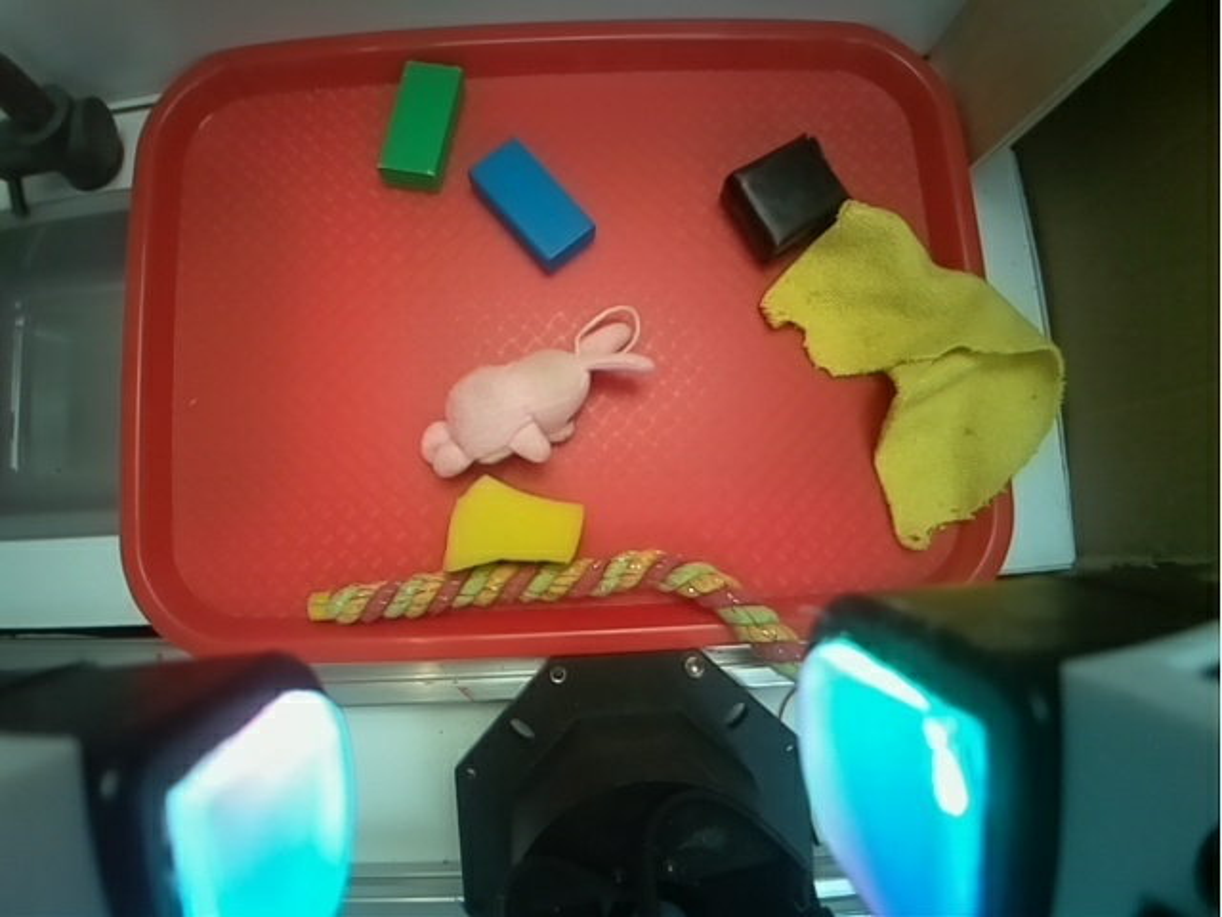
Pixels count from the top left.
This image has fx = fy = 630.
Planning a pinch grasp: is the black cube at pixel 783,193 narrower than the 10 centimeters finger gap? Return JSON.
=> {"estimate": true}
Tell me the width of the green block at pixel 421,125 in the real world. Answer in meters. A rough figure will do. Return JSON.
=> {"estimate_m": 0.03}
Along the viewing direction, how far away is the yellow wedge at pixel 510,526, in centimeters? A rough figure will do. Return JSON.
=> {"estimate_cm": 26}
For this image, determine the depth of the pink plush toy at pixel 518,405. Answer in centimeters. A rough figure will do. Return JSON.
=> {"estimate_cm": 26}
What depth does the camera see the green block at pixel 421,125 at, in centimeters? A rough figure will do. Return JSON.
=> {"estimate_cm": 29}
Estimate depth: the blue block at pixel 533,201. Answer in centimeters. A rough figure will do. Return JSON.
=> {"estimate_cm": 29}
